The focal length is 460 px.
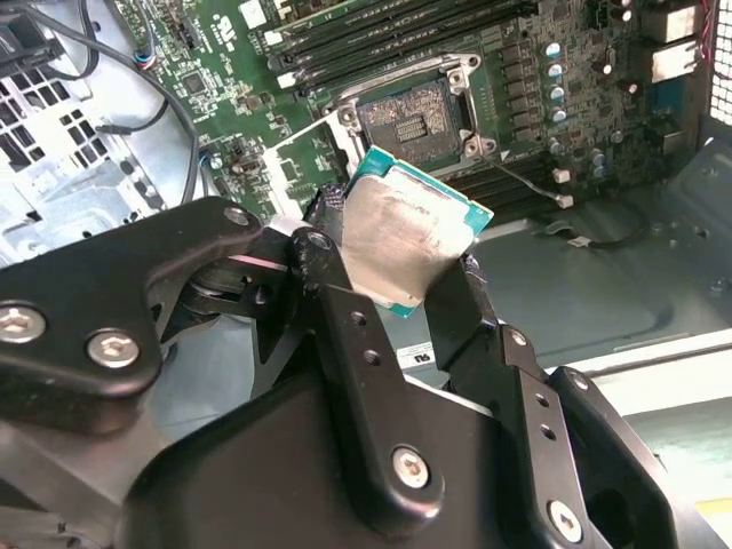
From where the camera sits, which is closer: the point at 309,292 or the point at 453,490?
the point at 453,490

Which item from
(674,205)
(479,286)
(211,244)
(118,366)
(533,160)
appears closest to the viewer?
(118,366)

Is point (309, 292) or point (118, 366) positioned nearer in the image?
point (118, 366)

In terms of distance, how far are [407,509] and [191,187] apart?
0.263m

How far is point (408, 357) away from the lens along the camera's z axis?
0.879 ft

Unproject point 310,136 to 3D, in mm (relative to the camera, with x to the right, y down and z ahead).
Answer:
(-36, -91, 303)

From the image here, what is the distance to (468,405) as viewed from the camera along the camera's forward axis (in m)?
0.090

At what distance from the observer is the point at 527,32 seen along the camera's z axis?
0.264 metres

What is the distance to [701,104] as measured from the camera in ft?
0.842

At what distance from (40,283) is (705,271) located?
0.288 meters

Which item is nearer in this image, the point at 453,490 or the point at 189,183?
the point at 453,490

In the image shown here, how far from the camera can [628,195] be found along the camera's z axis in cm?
31.4

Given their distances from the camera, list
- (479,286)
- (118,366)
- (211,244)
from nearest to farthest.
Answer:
(118,366)
(211,244)
(479,286)

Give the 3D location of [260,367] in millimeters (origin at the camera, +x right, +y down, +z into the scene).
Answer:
(-25, 23, 109)

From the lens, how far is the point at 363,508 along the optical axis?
6.0 centimetres

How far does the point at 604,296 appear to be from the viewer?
0.844ft

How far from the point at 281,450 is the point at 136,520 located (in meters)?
0.019

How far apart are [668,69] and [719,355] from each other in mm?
156

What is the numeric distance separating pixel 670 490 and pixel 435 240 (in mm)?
86

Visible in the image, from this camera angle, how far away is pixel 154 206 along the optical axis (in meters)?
0.346

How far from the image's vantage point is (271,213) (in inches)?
13.30

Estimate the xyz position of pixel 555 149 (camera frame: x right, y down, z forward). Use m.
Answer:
(0.126, -0.081, 0.297)

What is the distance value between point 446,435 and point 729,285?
0.224 m
